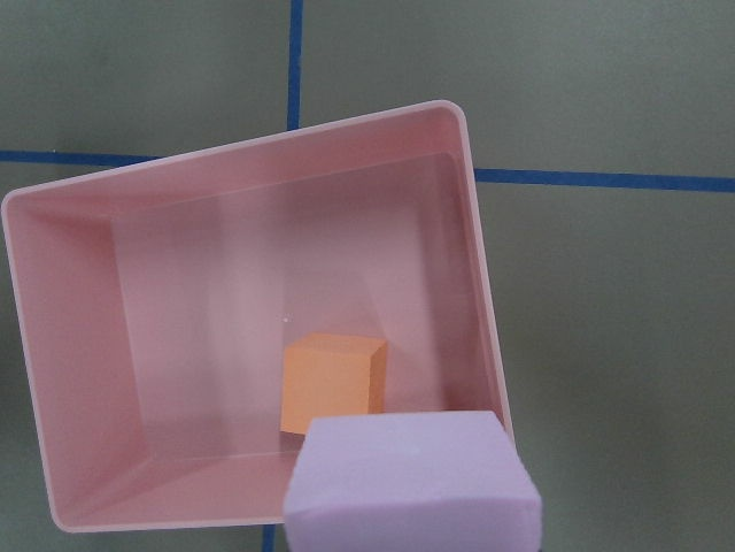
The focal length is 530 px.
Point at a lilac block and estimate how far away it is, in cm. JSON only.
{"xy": [432, 482], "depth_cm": 13.3}
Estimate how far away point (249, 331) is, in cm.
44.3
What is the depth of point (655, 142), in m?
0.375
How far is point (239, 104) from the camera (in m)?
0.438
